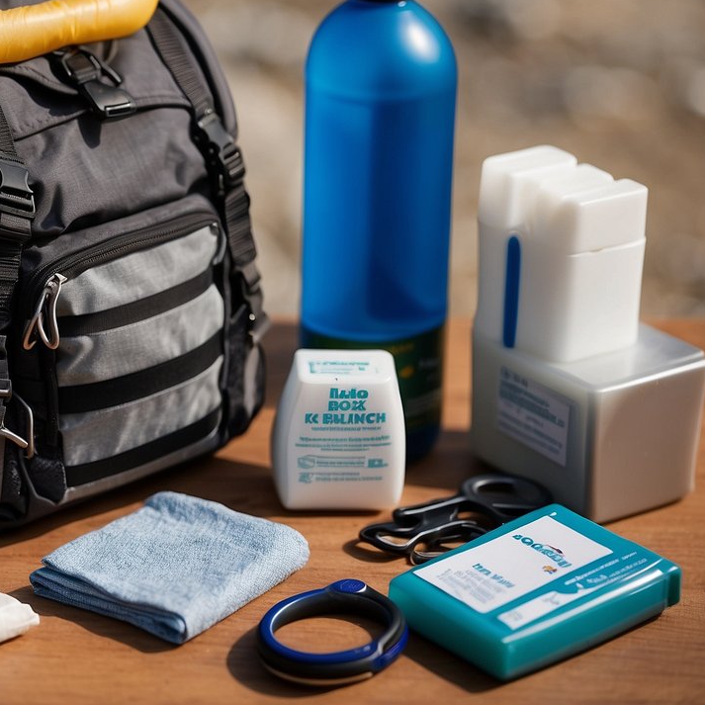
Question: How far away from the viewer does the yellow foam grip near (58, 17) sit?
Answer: 1.2 metres.

